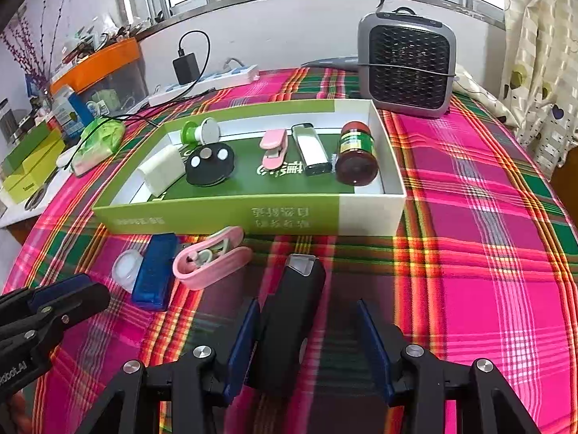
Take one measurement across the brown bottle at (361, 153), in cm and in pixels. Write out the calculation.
Physical size ≈ 2.6 cm
Opposite edges: (337, 153), (375, 153)
Size in the image = 375 − 337 = 38 px
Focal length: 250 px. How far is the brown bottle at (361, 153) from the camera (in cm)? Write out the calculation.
Distance from the camera = focal length × physical size ÷ size in the image = 250 × 2.6 ÷ 38 = 17.1 cm
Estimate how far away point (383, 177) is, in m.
0.172
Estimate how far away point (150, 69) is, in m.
0.496
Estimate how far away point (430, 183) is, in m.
0.179
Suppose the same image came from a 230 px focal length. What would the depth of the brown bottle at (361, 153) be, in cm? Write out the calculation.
Distance from the camera = focal length × physical size ÷ size in the image = 230 × 2.6 ÷ 38 = 15.7 cm
